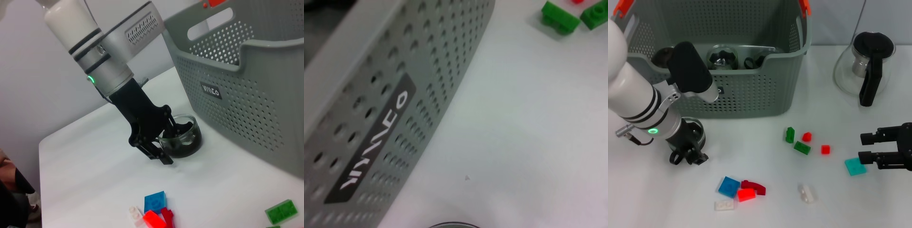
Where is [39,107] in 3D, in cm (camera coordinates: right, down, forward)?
(-31.4, -2.2, 79.0)

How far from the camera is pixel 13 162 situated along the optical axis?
32.21 inches

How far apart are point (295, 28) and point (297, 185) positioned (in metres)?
0.344

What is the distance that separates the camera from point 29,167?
0.839 meters

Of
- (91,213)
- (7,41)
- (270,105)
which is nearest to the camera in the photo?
(270,105)

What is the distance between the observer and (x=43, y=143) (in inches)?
31.01

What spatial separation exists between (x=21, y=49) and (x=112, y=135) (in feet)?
1.047

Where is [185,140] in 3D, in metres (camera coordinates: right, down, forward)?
(0.051, 0.042, 0.477)

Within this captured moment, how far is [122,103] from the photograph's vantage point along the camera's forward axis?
0.416 metres

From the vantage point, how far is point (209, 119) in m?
0.515

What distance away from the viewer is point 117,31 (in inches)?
14.23

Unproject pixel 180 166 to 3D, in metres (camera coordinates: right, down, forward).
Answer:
(0.042, 0.085, 0.480)

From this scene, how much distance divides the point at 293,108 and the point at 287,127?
0.109 feet

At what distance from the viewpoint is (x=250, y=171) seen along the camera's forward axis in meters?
0.411

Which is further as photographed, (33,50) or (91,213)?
(33,50)

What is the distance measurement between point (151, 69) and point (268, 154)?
546mm

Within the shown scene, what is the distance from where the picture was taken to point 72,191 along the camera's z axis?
545mm

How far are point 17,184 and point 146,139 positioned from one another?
1.180m

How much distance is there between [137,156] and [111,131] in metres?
0.153

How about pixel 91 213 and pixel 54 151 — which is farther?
pixel 54 151

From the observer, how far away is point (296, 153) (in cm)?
34.3

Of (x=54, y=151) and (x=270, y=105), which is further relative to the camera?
(x=54, y=151)

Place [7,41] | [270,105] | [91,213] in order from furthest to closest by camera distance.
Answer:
[7,41]
[91,213]
[270,105]
